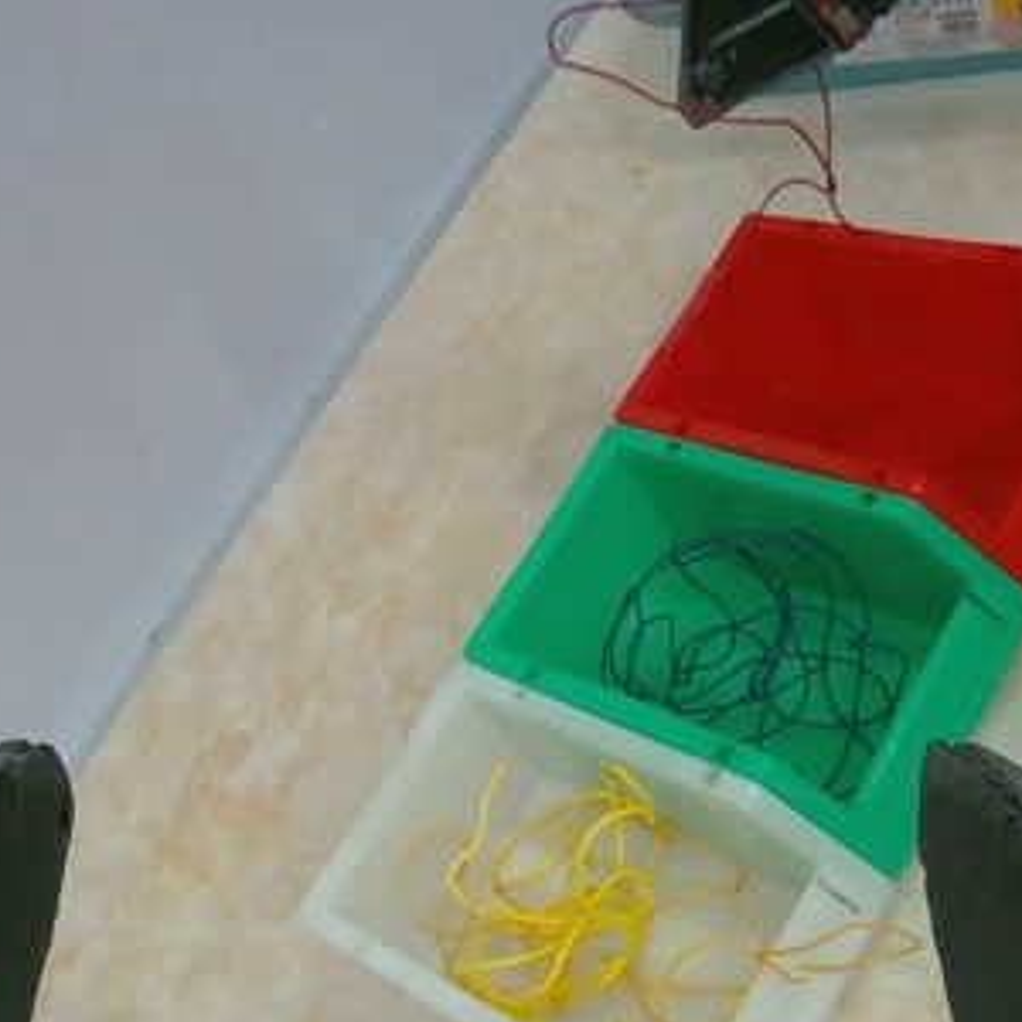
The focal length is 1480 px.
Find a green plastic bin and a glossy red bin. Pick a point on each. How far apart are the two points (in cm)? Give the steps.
Green plastic bin: at (659, 492), depth: about 62.0 cm
Glossy red bin: at (901, 362), depth: about 65.1 cm
Offset across the image: about 12.6 cm
Depth offset = 65.1 - 62.0 = 3.1 cm
Total distance = sqrt(offset across the image^2 + depth offset^2) = sqrt(12.6^2 + 3.1^2) = 13.0 cm
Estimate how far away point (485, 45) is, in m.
0.91
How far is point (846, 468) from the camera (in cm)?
55.3
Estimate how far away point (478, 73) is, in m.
0.91
